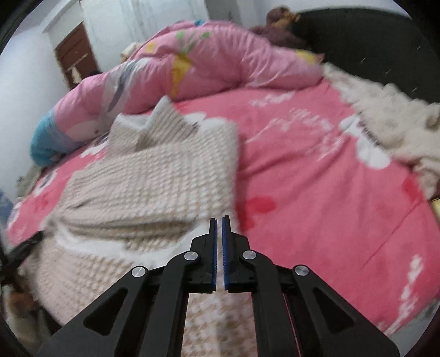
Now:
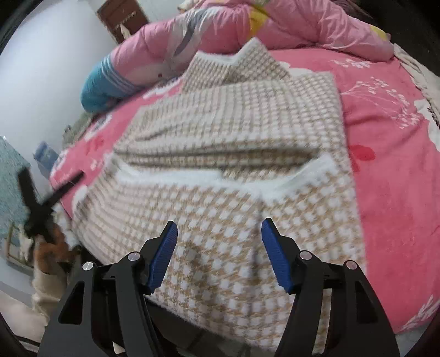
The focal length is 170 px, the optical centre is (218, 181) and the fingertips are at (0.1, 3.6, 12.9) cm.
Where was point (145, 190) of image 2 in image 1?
[73, 257]
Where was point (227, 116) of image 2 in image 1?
[131, 188]
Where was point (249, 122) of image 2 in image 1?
[147, 193]
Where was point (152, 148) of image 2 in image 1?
[77, 219]
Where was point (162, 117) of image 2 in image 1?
[87, 185]
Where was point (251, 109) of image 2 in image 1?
[151, 179]
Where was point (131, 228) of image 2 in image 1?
[66, 288]
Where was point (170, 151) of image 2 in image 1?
[88, 224]
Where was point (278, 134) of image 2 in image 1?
[162, 208]
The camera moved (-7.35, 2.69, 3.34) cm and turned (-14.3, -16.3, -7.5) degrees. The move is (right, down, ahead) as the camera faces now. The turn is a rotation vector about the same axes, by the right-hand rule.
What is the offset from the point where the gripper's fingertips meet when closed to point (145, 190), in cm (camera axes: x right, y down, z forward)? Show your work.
In image 1: (73, 257)
Lens distortion: too large to triangulate
Depth: about 22.3 cm
Right of the camera: about -10.3 cm
Down from the camera: about 1.3 cm
From the fingertips = (right, down, depth) - fingertips = (-10.3, 1.3, 22.3) - (0.1, 3.6, 12.9) = (-10.4, -2.3, 9.4) cm
Between the fingers? no
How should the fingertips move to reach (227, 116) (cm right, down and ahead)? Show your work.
In image 1: (131, 188)
Lens distortion: too large to triangulate
Depth: about 22.6 cm
Right of the camera: about 1.3 cm
Down from the camera: about -9.2 cm
From the fingertips = (right, down, depth) - fingertips = (1.3, -9.2, 22.6) - (0.1, 3.6, 12.9) = (1.2, -12.8, 9.7) cm
Between the fingers? no
